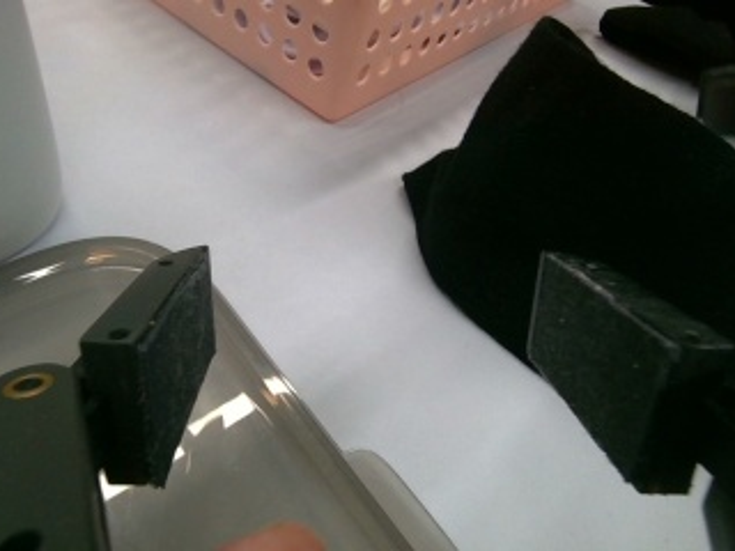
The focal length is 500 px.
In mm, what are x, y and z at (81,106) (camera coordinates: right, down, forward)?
(-115, -68, 191)

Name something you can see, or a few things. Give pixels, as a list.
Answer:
- black sock (619, 173)

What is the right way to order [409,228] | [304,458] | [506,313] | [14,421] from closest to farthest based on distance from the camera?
[14,421]
[304,458]
[506,313]
[409,228]

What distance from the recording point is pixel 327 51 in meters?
0.195

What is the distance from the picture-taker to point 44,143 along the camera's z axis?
5.26 inches

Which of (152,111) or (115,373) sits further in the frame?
(152,111)

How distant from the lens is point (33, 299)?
13.5 centimetres

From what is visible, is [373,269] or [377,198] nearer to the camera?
[373,269]

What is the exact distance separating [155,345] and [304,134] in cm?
15.9

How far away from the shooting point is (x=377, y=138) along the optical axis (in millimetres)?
221

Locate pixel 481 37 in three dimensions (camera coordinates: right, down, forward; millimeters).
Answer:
(62, -131, 281)

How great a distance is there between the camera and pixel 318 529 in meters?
0.119

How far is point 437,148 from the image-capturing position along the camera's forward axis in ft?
0.745

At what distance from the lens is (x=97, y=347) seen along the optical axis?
61 millimetres

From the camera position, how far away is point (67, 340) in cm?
13.1

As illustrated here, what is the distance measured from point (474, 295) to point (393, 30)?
114 mm

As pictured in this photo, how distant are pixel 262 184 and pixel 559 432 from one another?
131 mm
